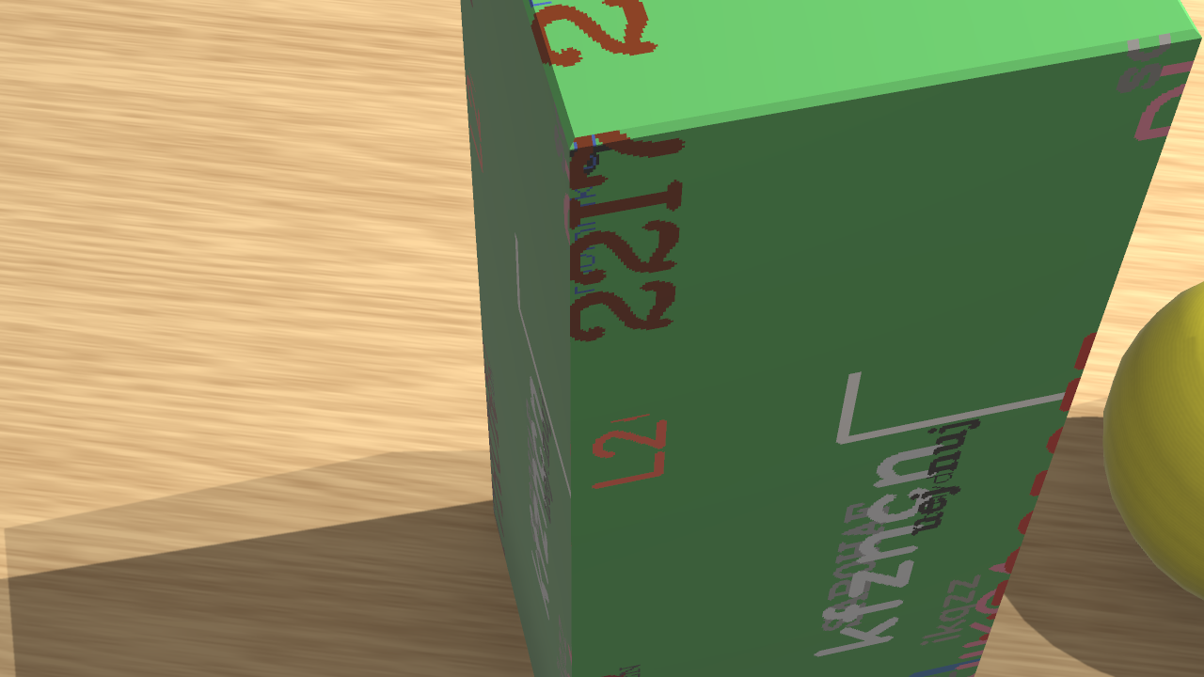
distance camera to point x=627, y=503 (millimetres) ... 269
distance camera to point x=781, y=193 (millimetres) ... 222
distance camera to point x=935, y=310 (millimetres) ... 249
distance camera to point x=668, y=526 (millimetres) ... 276
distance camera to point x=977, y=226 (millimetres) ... 237
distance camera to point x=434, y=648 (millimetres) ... 377
